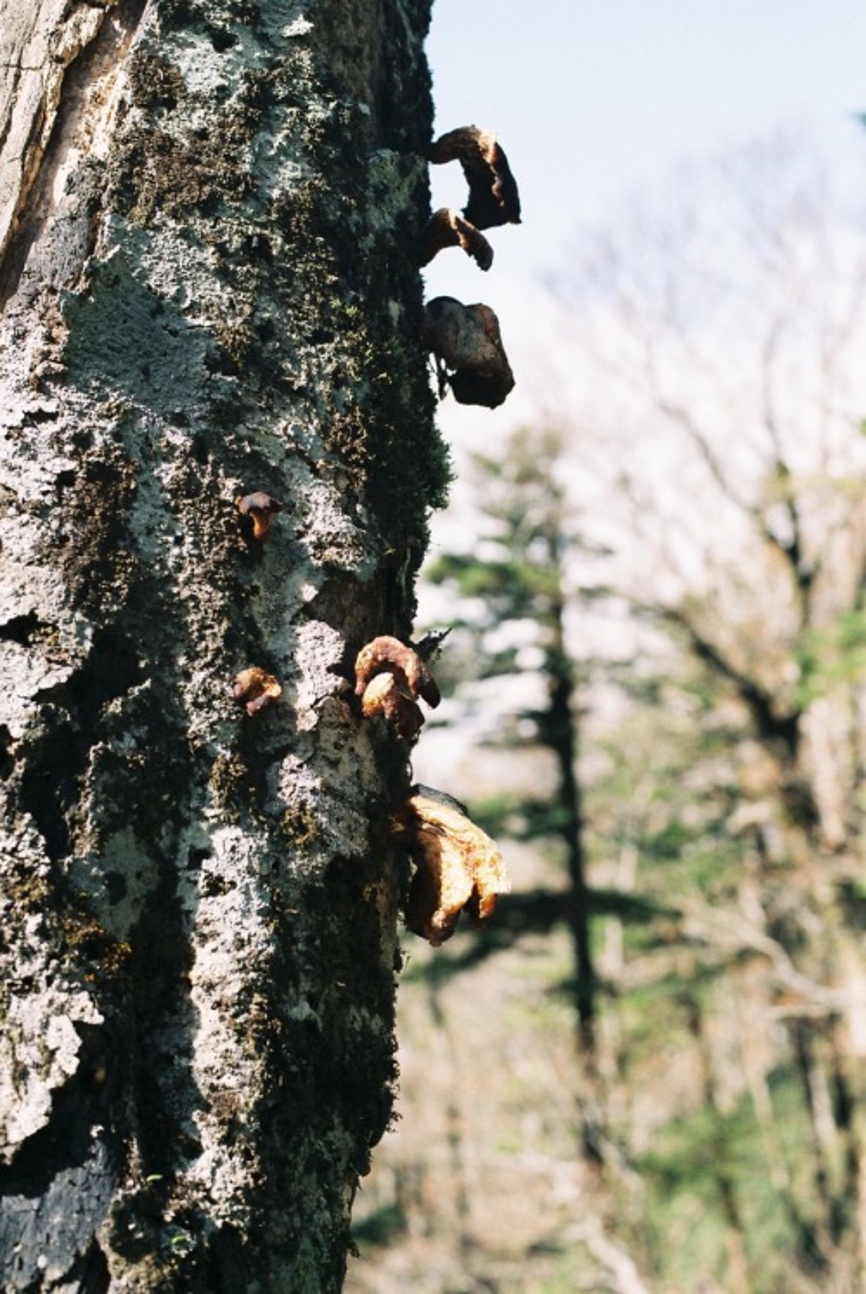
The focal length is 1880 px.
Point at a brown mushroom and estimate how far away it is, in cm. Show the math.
Pixel: (447, 865)
Edge pixels: (426, 789), (452, 932)
Span in the image = √((452 - 426)² + (932 - 789)²) = 145 px
Physical span ≈ 8.0 cm
Depth = focal length × physical span / span in the image = 1880 × 8.0 / 145 = 103.7 cm
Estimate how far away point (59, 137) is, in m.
1.014
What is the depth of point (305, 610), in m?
0.995
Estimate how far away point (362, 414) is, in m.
1.033
